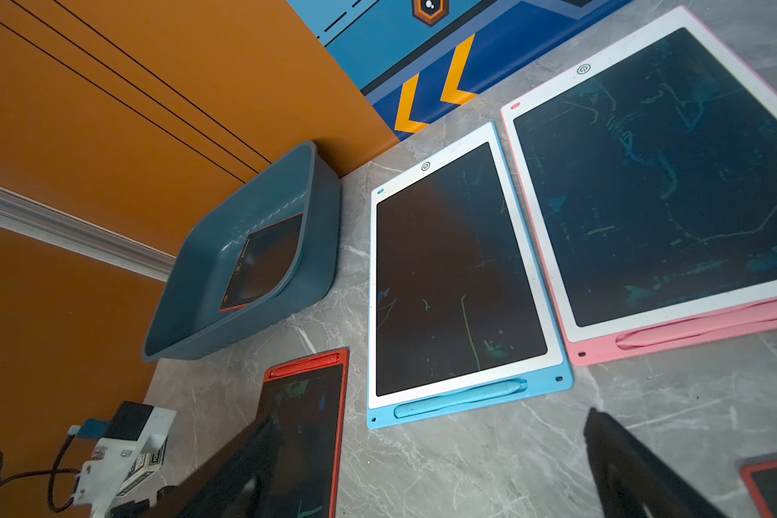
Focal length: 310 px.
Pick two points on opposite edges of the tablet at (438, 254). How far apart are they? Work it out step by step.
Physical span ≈ 28.4 cm
Endpoints: (419, 163), (471, 408)
Span in the image = √((471 - 419)² + (408 - 163)²) = 250 px
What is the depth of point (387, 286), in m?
0.359
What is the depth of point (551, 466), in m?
0.212
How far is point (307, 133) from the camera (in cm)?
48.8
